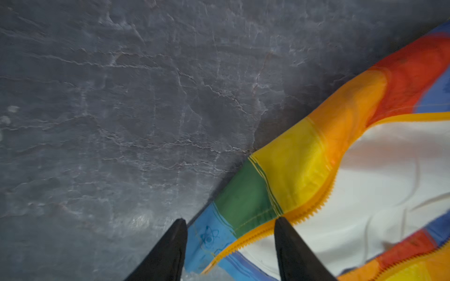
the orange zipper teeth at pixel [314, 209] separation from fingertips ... 64 mm
